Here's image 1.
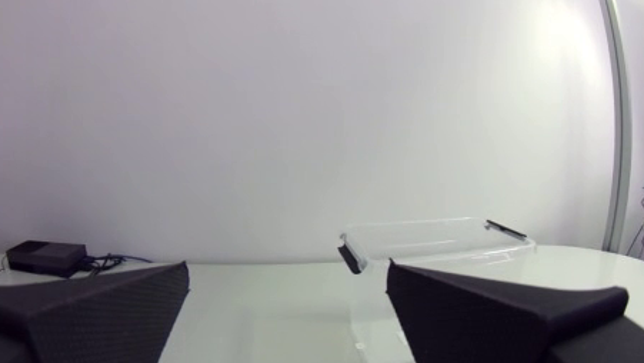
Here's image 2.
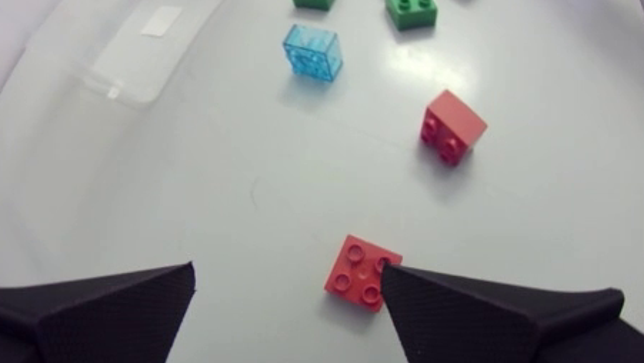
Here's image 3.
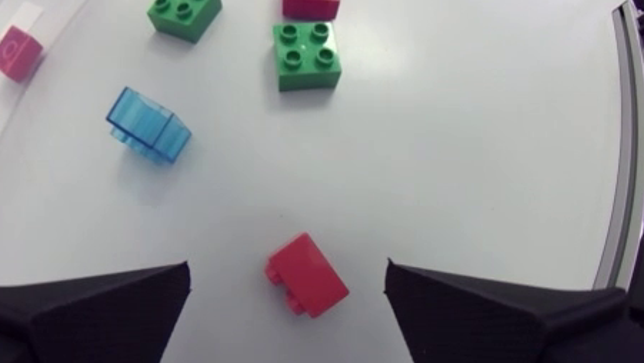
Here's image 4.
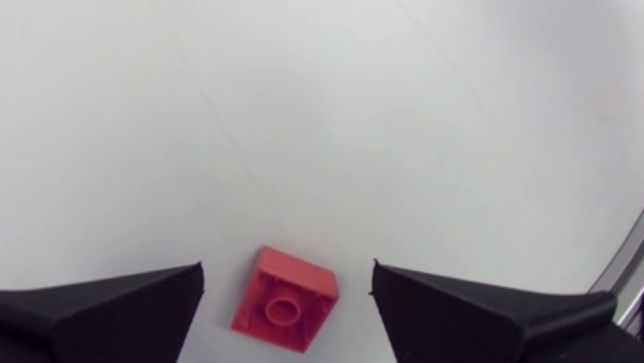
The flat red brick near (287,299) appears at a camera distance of 11.6 cm.
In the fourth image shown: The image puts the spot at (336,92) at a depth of 11.9 cm.
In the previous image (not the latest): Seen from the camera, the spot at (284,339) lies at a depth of 15.0 cm.
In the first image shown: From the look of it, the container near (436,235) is 55.6 cm from the camera.
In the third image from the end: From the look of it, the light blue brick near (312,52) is 19.3 cm from the camera.
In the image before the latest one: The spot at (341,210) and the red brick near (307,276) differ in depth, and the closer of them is the red brick near (307,276).
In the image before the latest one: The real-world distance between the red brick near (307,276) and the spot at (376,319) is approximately 5.8 cm.
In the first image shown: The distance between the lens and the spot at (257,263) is 81.6 cm.
